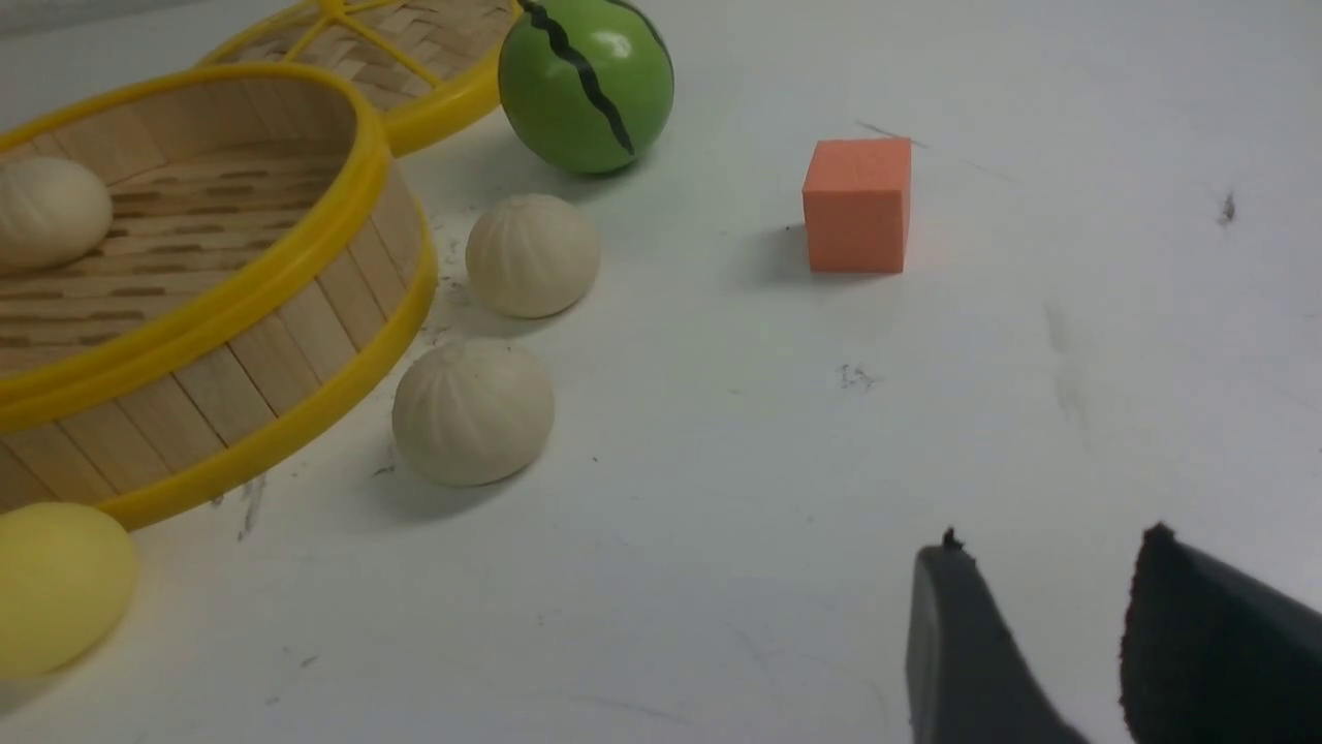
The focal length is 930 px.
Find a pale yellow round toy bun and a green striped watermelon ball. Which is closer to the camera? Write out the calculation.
Pale yellow round toy bun: pixel (66, 546), depth: about 27.5 cm
Green striped watermelon ball: pixel (585, 58), depth: about 37.7 cm
Depths: 27.5 < 37.7
Closer to the camera: pale yellow round toy bun
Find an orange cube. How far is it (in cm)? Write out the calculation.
Position in the image: (855, 184)
Endpoints: (856, 141), (856, 272)
Apparent span = 272 - 141 = 131 px
Real span: about 4.6 cm
Distance = focal length * real span / apparent span = 930 * 4.6 / 131 = 32.7 cm
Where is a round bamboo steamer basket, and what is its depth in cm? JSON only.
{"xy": [199, 344], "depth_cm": 29.1}
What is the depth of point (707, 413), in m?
0.307
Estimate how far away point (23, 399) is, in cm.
28.1
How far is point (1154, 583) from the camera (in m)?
0.100
